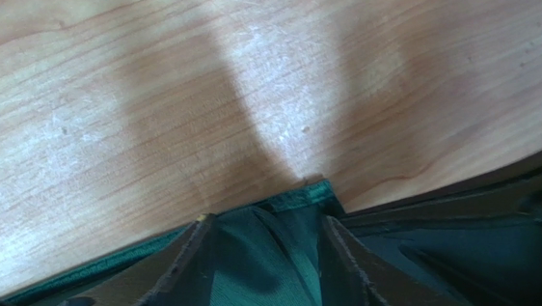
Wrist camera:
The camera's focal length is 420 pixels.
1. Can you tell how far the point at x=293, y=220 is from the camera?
163 mm
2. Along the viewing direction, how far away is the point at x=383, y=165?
165 mm
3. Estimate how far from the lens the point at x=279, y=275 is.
169 mm
